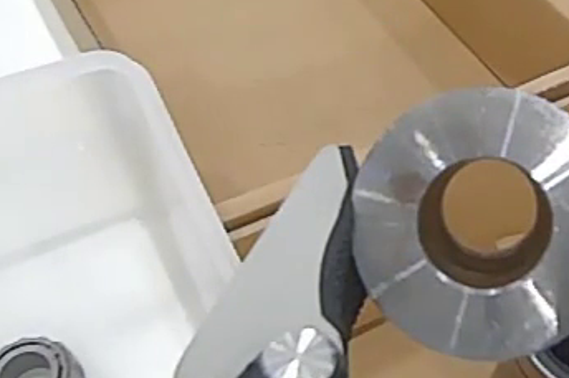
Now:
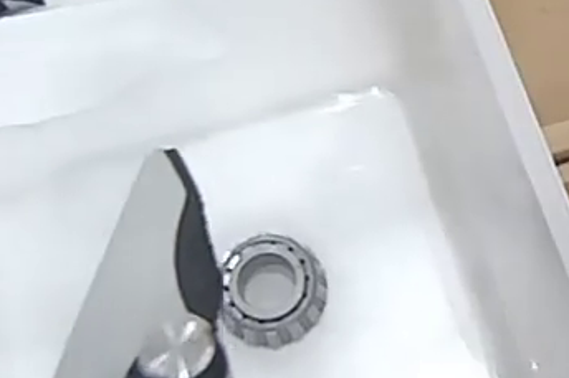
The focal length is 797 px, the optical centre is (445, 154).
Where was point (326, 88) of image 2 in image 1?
[81, 225]
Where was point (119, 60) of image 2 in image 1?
out of view
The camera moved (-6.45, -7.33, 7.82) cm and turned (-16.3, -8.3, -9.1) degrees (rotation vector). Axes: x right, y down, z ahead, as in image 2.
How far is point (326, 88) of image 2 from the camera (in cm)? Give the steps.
Match in image 1: (81, 225)
Lens distortion: small
Without the rotation = (81, 225) rotated by (16.3, 8.3, 9.1) degrees = (217, -50)
Parallax in y = -50 − 88 = -138 px
Pixels from centre = -50 − 154 = -204 px
Depth = (focal length × move down − pixels from centre × move ahead) ÷ parallax = (797 × (-7.33) − (-204) × 7.82) ÷ (-138) = (-5842.01 − (-1595.28)) ÷ (-138) = -4246.73 ÷ (-138) = 30.8 cm
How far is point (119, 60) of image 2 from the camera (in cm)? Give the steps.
Match in image 1: out of view, so can't triangulate
Estimated depth ≈ 25.1 cm
